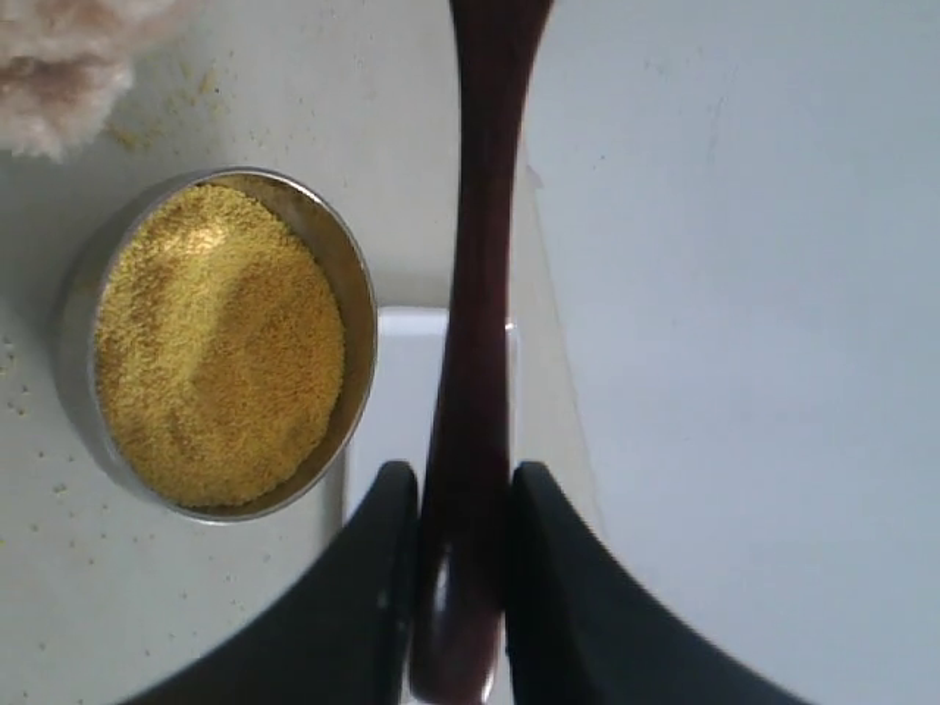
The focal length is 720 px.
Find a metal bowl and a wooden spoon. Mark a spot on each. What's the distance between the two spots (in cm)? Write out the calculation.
Metal bowl: pixel (288, 199), depth ≈ 31.2 cm
Wooden spoon: pixel (461, 532), depth ≈ 10.3 cm
Difference in the image plane ≈ 11.2 cm
Depth difference = 31.2 - 10.3 = 20.9 cm
Straight-line distance = √(difference in the image plane² + depth difference²) = √(11.2² + 20.9²) = 23.7 cm
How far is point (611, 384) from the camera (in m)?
0.662
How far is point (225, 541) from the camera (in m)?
0.360
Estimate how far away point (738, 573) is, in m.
0.676
